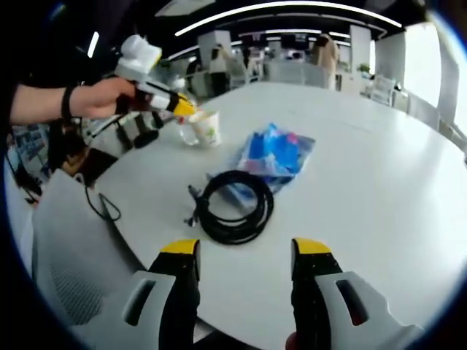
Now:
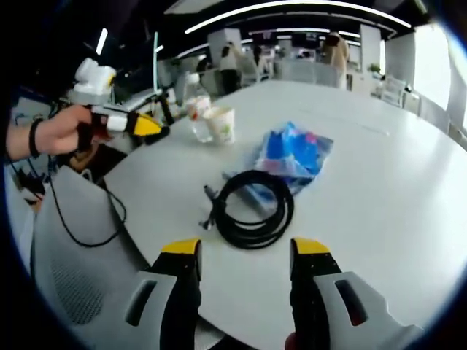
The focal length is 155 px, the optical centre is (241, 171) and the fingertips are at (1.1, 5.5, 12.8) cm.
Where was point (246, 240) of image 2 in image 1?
[228, 237]
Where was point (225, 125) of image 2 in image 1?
[210, 128]
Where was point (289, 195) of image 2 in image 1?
[269, 194]
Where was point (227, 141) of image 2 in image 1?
[212, 143]
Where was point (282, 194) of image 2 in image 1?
[262, 192]
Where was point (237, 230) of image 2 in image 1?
[219, 227]
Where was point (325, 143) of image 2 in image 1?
[307, 142]
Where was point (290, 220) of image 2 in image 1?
[270, 217]
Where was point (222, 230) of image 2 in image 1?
[206, 227]
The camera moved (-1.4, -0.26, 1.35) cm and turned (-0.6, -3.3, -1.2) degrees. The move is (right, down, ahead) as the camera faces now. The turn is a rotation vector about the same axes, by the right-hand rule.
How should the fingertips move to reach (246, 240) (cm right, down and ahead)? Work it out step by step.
In image 1: (228, 237)
Lens distortion: too large to triangulate
Depth ≈ 17.3 cm
Right of the camera ≈ 0.6 cm
Down from the camera ≈ 8.4 cm
From the fingertips = (right, down, depth) - fingertips = (0.6, 8.4, 17.3) - (1.1, 5.5, 12.8) = (-0.5, 2.9, 4.5) cm
Is that point where the fingertips would close? no
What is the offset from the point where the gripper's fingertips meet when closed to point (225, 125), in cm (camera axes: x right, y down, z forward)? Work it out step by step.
In image 1: (210, 128)
Lens distortion: small
With the camera's turn undone = (210, 128) rotated by (0.6, 3.3, 1.2) degrees = (220, 126)
Shift in x = 220 - 225 = -5 px, too small to triangulate
Depth ≈ 32.4 cm
Right of the camera ≈ -3.3 cm
Down from the camera ≈ -9.8 cm
From the fingertips = (right, down, depth) - fingertips = (-3.3, -9.8, 32.4) - (1.1, 5.5, 12.8) = (-4.4, -15.3, 19.6) cm
Is that point where the fingertips would close? no
